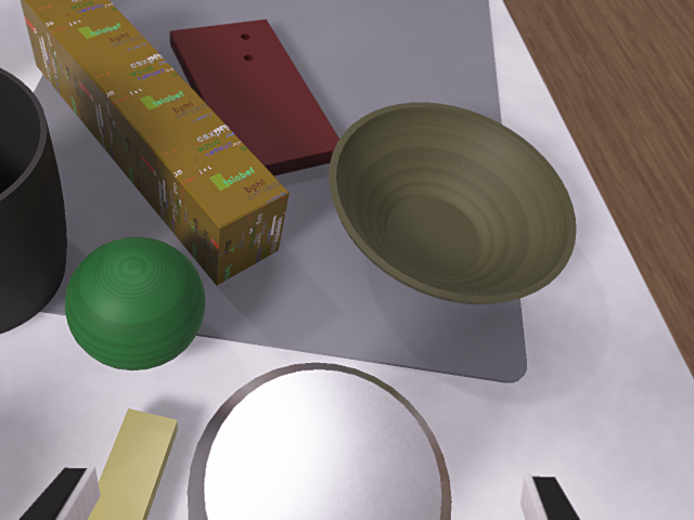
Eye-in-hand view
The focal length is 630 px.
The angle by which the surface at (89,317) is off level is 53 deg.
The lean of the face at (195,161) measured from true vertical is 90 deg.
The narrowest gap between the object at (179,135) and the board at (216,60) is 9 mm.
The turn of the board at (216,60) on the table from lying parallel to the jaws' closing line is 62 deg.
